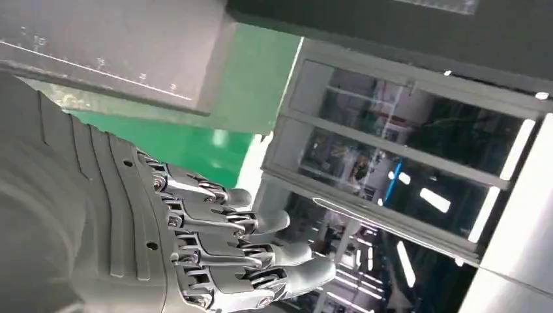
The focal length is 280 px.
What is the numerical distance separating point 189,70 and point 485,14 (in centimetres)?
34.2

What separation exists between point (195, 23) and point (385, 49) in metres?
0.23

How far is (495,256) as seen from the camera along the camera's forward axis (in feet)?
6.49

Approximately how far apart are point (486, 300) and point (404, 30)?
246.0cm

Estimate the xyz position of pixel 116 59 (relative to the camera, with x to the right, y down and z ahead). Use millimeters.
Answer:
(-154, -95, 269)

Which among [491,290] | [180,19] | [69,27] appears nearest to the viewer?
[69,27]

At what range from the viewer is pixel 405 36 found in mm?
325

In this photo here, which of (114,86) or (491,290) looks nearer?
(114,86)

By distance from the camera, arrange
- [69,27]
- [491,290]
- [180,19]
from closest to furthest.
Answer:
1. [69,27]
2. [180,19]
3. [491,290]

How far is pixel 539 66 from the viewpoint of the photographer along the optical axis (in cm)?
27.5

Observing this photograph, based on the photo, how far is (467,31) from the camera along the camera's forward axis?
0.30 metres

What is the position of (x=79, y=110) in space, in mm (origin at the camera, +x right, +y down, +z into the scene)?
(-202, -49, 286)

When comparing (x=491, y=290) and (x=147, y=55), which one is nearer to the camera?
(x=147, y=55)

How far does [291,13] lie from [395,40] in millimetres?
133

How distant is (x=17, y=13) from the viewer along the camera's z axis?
193 mm

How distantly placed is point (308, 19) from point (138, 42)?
201 millimetres

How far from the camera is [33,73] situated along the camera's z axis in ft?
0.70

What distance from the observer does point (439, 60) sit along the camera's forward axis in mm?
307

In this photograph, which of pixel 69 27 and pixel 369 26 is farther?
pixel 369 26

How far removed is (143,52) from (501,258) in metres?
2.54

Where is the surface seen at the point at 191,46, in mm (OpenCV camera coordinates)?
(-108, -142, 356)

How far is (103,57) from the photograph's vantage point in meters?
0.26

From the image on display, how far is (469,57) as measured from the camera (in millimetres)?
295
